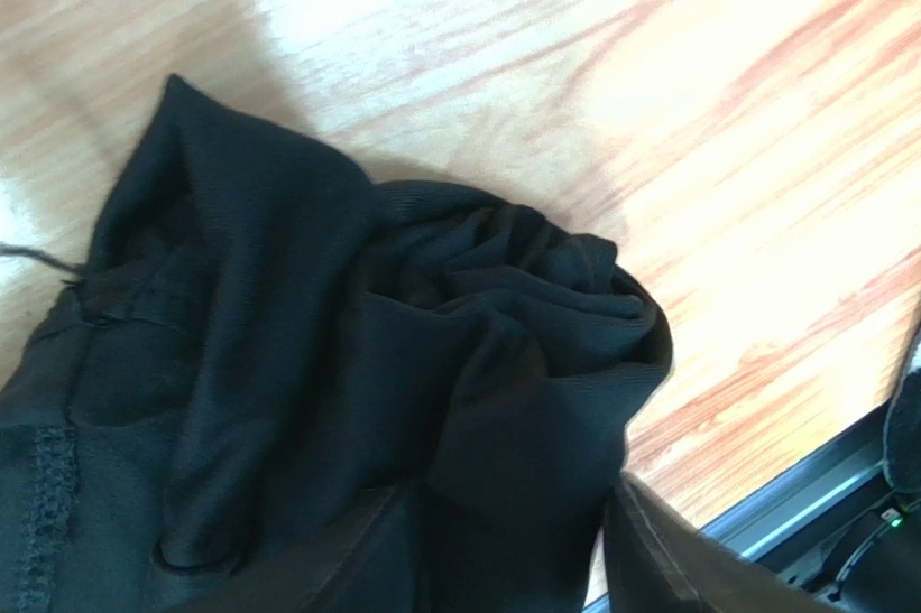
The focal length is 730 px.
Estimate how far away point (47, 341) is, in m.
0.12
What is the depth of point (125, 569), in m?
0.14
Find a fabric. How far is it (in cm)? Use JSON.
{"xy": [324, 334], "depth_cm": 12.7}
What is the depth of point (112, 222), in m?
0.11
